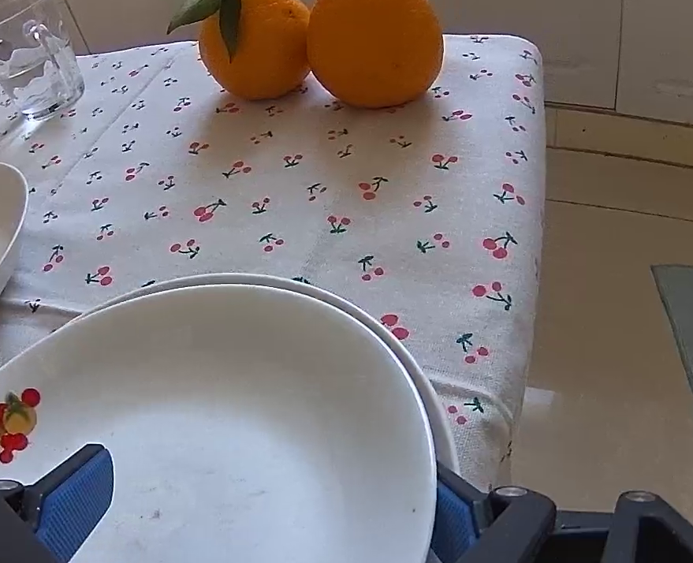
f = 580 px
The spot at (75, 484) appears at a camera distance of 9.8cm.
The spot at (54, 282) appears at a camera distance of 28.6cm.
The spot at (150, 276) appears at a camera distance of 27.8cm.
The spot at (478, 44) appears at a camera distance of 38.6cm.
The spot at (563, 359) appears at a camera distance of 83.2cm.
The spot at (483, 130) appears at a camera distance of 31.5cm.
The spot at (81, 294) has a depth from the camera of 27.7cm.
